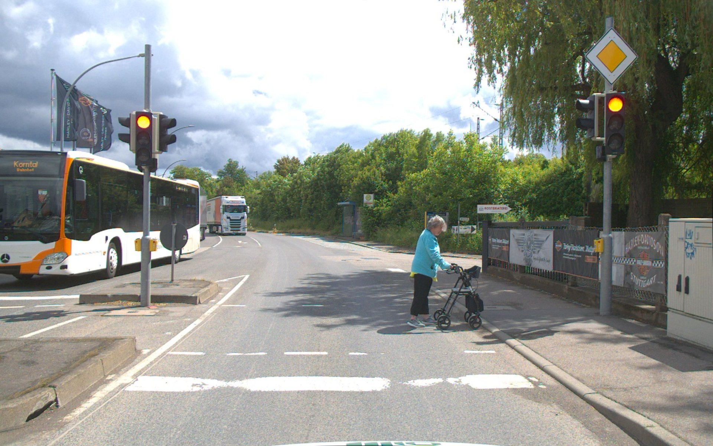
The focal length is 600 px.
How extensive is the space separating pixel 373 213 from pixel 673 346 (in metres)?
38.8

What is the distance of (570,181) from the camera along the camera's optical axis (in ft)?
117

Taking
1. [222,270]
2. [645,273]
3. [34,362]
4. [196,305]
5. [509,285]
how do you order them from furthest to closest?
1. [222,270]
2. [509,285]
3. [196,305]
4. [645,273]
5. [34,362]

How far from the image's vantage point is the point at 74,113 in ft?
93.9

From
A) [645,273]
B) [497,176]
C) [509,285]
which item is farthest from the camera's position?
[497,176]

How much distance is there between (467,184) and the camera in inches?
1379

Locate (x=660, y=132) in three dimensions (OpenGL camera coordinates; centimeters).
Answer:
(954, 266, -1916)

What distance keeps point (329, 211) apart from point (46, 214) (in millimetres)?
46581

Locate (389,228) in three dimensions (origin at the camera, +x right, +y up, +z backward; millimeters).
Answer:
(1988, -647, -44006)

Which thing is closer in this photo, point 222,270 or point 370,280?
point 370,280

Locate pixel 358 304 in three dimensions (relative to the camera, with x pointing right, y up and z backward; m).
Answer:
(-0.06, -1.47, -10.92)

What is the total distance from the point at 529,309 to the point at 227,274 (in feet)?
31.4

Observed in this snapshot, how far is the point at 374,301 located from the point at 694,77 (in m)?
11.8

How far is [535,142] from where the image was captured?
776 inches

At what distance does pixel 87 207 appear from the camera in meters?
14.4

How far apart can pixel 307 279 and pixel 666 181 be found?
14024 millimetres

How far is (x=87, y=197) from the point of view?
44.4ft

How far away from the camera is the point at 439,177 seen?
119 ft

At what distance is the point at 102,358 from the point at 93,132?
29321 millimetres

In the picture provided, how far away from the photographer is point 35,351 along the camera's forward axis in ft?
20.1

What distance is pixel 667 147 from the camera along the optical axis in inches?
800

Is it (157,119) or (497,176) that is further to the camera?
(497,176)

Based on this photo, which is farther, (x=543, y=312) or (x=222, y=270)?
(x=222, y=270)
